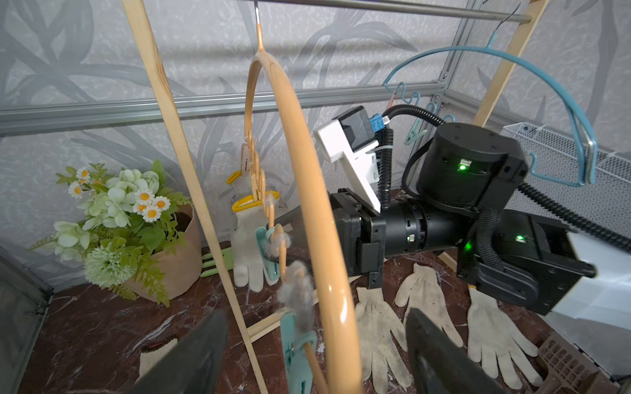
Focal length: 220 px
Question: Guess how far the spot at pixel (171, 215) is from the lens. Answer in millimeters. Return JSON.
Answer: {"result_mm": 410}

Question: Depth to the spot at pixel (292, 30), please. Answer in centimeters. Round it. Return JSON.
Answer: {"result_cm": 48}

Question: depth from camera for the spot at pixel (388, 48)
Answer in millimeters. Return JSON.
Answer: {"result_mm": 610}

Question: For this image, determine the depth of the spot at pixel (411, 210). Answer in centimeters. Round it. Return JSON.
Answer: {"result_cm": 22}

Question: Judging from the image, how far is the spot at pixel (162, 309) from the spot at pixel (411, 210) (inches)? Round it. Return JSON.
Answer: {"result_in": 24}

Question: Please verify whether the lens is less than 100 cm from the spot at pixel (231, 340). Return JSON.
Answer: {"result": true}

